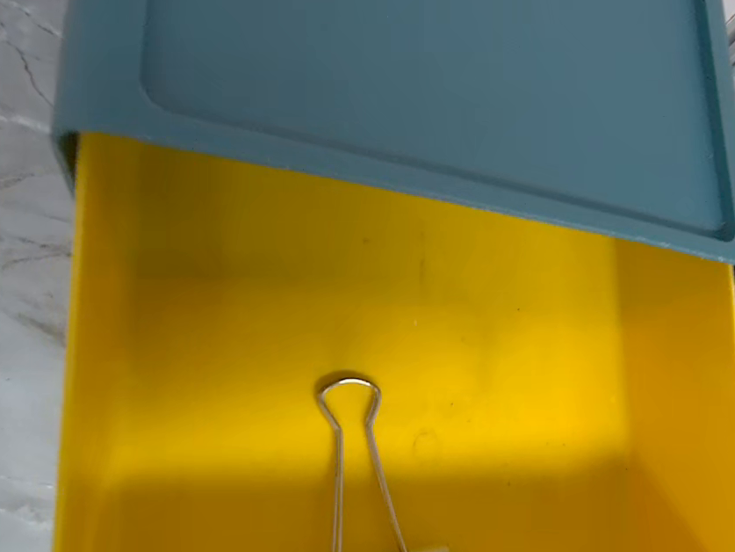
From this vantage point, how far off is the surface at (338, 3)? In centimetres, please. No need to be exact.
about 15 centimetres
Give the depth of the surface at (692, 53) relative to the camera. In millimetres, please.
about 188 millimetres
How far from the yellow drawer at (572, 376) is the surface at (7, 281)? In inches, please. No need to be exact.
about 11 inches
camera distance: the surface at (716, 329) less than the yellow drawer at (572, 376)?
yes
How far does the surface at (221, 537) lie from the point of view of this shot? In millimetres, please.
about 165 millimetres
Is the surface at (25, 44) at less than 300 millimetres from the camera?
no
